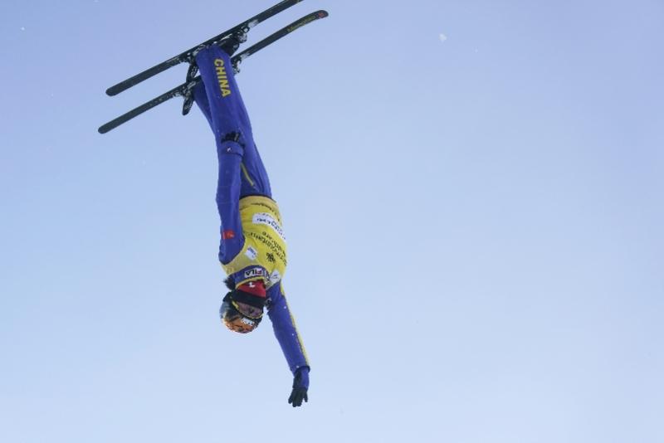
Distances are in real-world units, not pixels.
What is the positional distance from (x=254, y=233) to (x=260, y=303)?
2.95 feet

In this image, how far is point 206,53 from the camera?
10.2 meters

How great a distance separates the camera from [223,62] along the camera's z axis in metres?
10.1

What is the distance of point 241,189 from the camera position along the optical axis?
9695 millimetres

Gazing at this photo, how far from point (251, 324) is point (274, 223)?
138 centimetres

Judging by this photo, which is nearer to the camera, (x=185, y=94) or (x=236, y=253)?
(x=236, y=253)

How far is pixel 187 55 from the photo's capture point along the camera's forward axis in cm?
1038

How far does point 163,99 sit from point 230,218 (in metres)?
3.35

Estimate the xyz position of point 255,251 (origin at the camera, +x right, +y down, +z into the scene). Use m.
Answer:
(-0.98, 0.39, 9.10)

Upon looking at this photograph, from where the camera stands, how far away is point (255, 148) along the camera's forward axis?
10016 mm

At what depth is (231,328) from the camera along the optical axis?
9.37 metres

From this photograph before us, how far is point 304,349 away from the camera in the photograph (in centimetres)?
1034

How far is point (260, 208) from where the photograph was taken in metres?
9.57

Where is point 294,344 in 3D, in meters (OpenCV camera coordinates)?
(-0.54, 1.76, 10.23)

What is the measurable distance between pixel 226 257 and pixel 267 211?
1.01 meters

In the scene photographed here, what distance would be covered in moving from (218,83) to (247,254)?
8.35 ft

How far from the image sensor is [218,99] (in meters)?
9.81

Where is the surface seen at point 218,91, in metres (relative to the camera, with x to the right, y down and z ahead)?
(-1.56, -1.79, 9.85)

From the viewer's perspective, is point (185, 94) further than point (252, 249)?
Yes

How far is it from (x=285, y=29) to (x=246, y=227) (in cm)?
373

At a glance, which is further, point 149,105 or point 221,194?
point 149,105
